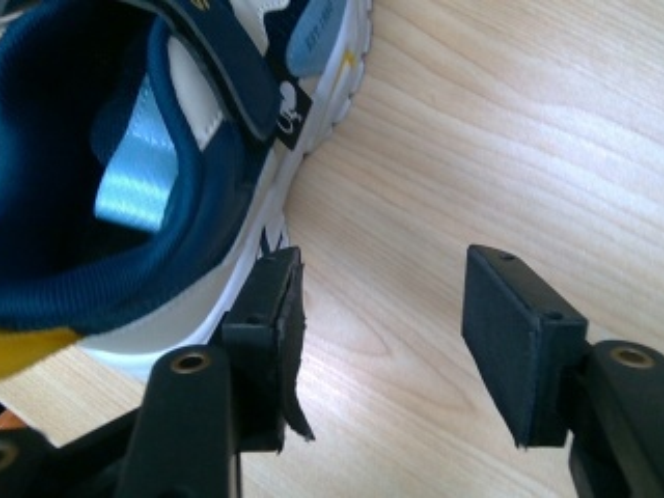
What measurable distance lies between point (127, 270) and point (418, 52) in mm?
149

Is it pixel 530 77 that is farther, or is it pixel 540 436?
pixel 530 77

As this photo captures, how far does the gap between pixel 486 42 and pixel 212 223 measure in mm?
141

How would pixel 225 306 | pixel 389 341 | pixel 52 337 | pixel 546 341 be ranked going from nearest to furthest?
pixel 546 341 → pixel 52 337 → pixel 225 306 → pixel 389 341

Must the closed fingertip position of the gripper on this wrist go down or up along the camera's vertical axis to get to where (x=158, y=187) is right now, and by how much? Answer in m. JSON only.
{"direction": "up", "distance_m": 0.026}

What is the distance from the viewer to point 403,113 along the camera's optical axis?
0.193 m

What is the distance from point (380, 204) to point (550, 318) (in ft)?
0.413

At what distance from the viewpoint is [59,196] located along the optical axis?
14.0 cm

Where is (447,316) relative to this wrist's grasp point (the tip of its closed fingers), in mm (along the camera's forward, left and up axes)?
(71, -34, -21)

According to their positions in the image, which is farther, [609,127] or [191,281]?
[609,127]

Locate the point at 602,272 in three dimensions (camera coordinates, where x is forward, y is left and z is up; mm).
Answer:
(174, -107, -9)

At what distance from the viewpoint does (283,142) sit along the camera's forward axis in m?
0.145

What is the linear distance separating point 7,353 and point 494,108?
18.4 centimetres

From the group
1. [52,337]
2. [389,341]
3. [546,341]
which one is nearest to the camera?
[546,341]

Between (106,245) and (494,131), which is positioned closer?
(106,245)

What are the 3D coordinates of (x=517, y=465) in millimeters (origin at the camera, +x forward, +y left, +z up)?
(174, -73, -85)

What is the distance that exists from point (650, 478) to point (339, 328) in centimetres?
14.7

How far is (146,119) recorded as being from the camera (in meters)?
0.147

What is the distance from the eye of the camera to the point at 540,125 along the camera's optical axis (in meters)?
0.182

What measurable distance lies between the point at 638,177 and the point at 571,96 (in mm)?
42

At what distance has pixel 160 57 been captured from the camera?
0.373 ft

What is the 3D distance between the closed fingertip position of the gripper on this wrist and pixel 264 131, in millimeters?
55

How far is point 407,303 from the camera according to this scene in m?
0.187

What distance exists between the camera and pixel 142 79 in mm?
153

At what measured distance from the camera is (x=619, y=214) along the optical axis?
175 mm

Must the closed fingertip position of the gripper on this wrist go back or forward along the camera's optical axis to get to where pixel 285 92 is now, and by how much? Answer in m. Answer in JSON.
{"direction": "forward", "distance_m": 0.035}

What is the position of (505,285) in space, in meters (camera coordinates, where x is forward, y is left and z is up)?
(0.083, -0.032, -0.007)
